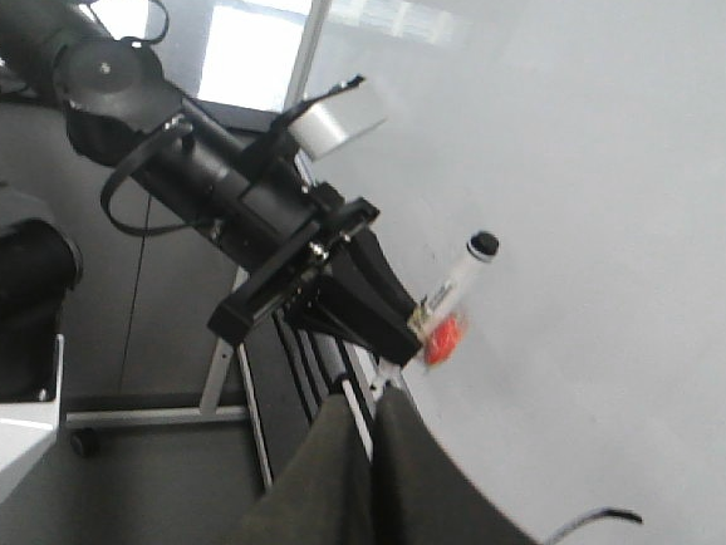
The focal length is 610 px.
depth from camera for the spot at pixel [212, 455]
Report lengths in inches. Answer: 55.9 in
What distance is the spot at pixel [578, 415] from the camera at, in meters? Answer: 0.385 m
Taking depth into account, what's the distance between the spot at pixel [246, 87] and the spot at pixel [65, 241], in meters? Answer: 0.602 m
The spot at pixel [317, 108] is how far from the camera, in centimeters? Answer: 29.1 cm
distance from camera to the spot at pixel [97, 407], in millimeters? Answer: 1331 mm
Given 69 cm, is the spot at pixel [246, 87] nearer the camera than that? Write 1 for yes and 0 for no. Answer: 0
